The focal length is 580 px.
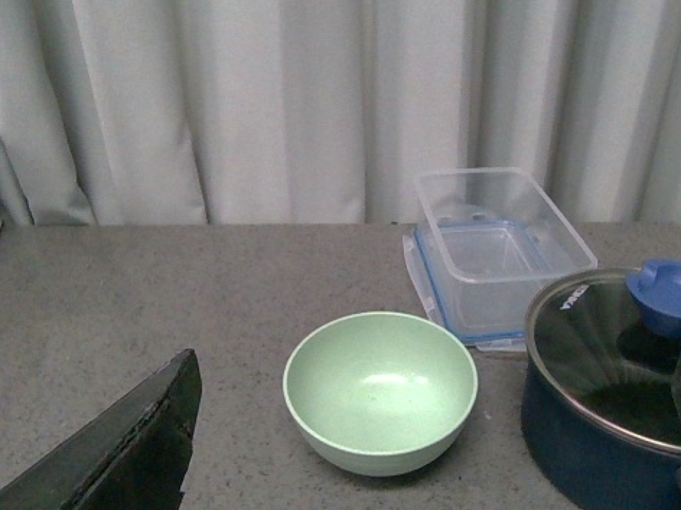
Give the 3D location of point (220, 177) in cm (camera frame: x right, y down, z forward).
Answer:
(-13.9, -9.0, 67.7)

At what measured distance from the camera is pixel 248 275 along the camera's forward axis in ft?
2.006

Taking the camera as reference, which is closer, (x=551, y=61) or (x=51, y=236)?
(x=551, y=61)

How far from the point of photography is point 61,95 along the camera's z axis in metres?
0.641

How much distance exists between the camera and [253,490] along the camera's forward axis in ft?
1.293

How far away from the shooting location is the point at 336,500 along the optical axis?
384 mm

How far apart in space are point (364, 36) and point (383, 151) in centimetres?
13.2

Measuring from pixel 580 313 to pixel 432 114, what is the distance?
1.034 ft

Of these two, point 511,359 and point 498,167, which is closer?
point 511,359

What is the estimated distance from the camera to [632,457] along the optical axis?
313 millimetres

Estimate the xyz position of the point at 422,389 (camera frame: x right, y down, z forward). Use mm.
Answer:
(63, 104, 443)

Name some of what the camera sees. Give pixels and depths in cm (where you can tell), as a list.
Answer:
- green bowl (378, 389): 45.0 cm
- glass lid (652, 392)

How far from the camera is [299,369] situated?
41.6 centimetres

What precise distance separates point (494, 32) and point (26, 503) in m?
0.629

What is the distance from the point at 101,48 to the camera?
574mm

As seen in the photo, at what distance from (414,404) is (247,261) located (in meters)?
0.274

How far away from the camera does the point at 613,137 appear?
24.91 inches

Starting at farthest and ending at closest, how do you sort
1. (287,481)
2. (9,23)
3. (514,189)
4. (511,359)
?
(514,189), (9,23), (511,359), (287,481)
